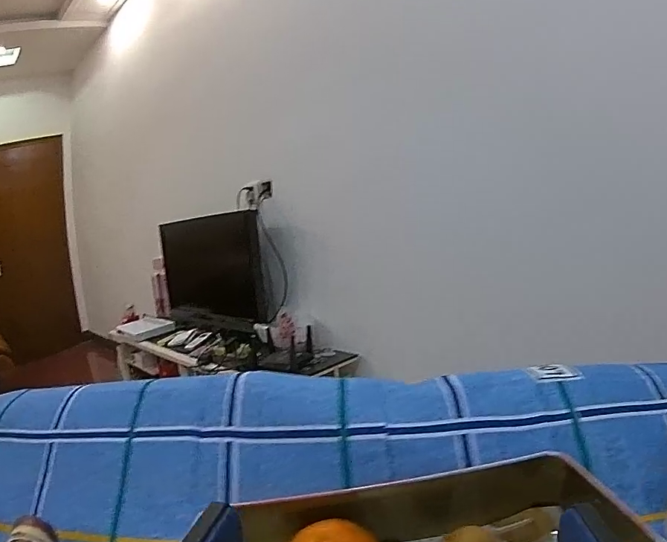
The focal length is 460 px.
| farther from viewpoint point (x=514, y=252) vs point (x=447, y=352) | point (x=447, y=352) |
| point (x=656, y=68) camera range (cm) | 84.1 |
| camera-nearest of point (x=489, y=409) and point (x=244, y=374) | point (x=489, y=409) |
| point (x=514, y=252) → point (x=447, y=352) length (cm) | 38.6 |
